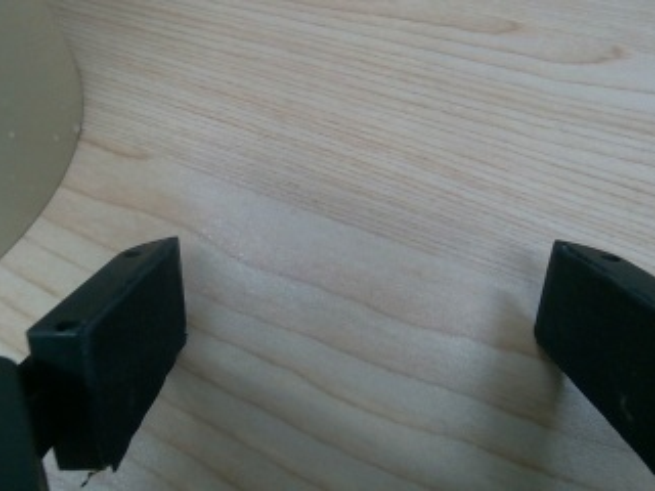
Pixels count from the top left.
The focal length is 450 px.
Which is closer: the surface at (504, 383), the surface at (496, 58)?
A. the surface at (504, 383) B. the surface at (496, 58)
A
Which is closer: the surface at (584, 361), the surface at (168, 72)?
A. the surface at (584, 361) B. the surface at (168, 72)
A
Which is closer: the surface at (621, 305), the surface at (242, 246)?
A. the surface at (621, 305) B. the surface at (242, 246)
A
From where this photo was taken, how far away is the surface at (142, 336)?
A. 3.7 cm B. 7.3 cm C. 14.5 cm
B
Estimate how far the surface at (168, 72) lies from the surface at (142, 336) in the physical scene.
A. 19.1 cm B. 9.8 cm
B
